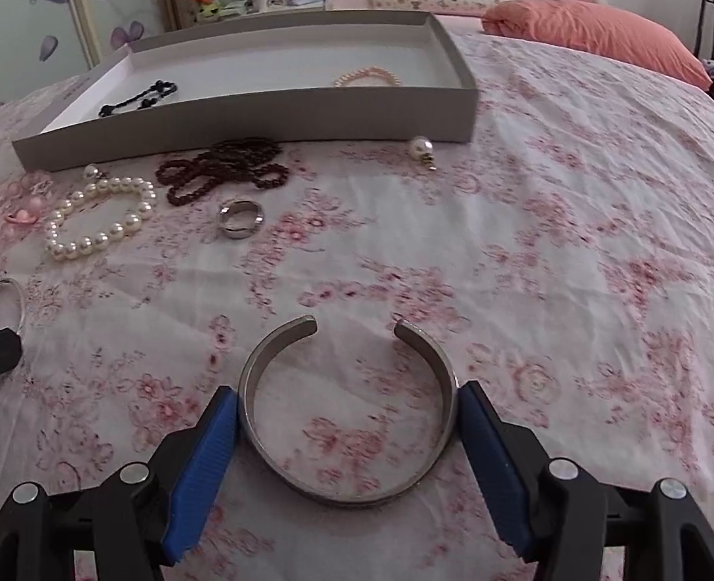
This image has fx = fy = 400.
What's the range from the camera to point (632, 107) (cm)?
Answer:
27.8 cm
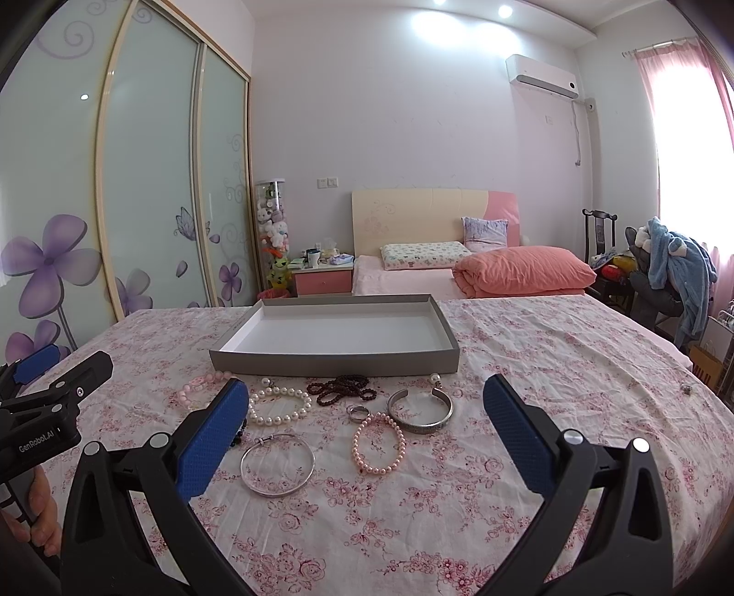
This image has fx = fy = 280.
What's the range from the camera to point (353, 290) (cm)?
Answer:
175.6 cm
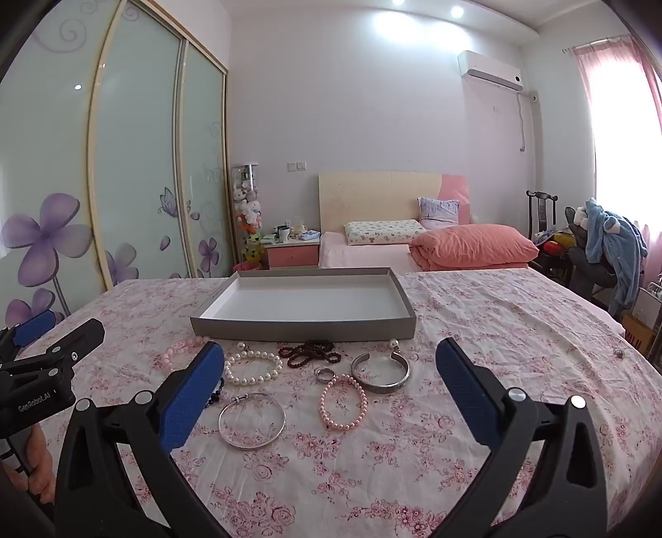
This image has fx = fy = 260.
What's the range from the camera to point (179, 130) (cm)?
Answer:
132.0 cm
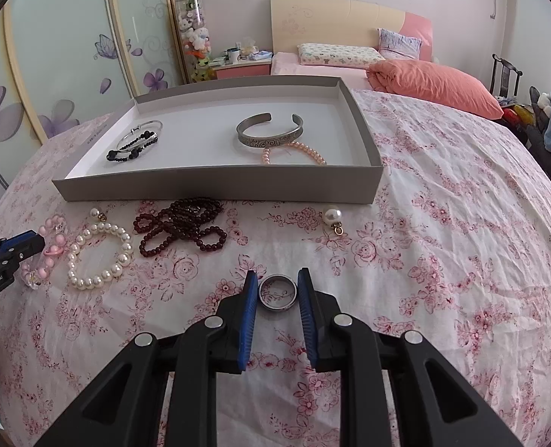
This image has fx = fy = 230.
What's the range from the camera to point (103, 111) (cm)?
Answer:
97.4 cm
